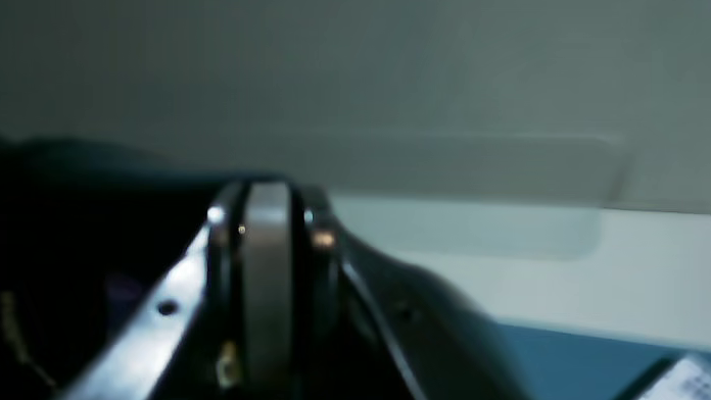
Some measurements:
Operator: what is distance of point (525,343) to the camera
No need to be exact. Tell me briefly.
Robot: Maybe 20 inches.
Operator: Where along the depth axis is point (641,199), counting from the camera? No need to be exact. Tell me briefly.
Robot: Roughly 19 inches from the viewpoint.
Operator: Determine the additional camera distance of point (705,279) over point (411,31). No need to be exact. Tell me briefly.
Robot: 5 inches more distance.
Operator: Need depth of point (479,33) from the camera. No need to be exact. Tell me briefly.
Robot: Depth: 16 inches.
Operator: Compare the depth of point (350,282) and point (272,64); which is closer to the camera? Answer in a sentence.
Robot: The closer one is point (350,282).
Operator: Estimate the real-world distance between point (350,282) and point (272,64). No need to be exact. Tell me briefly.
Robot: Roughly 15 inches.
